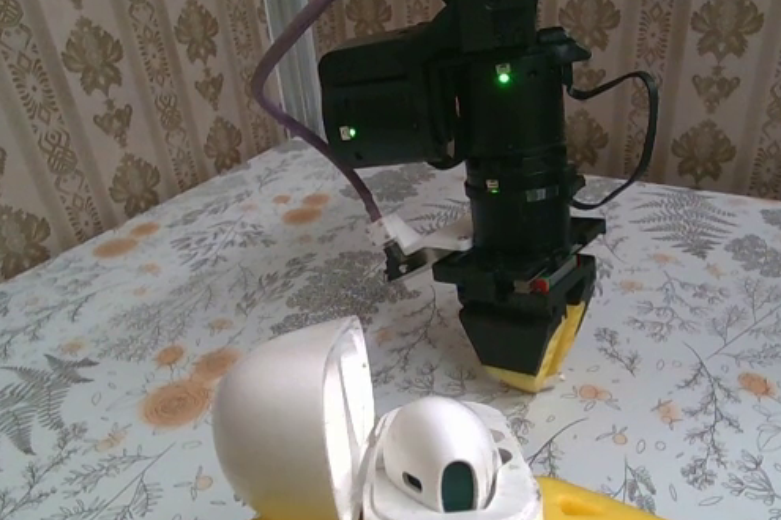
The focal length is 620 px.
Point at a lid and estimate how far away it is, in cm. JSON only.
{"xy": [294, 407], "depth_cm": 6.1}
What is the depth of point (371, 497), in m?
0.065
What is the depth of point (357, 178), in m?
0.370
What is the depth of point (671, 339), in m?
0.435
